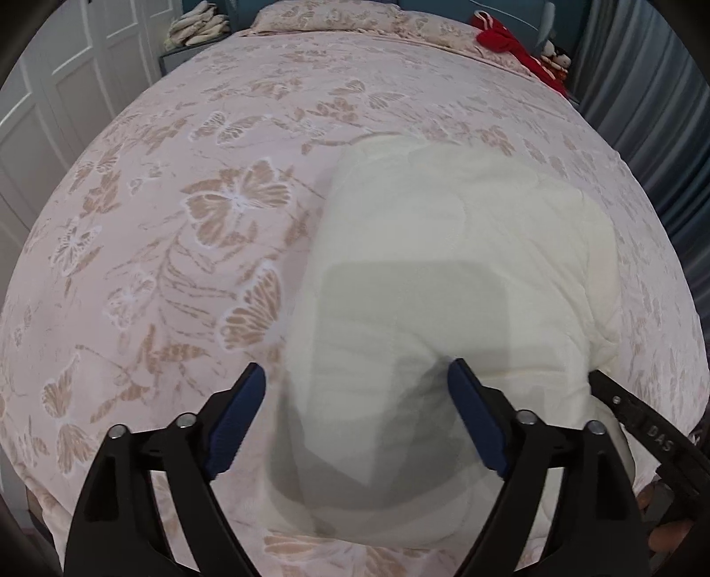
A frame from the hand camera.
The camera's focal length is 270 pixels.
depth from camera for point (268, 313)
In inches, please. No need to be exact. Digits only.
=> 9
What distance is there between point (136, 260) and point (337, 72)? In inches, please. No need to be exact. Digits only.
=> 23
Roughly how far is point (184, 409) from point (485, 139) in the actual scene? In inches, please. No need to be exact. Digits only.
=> 22
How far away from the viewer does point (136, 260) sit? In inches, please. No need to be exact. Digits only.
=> 9
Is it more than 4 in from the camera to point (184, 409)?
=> Yes.
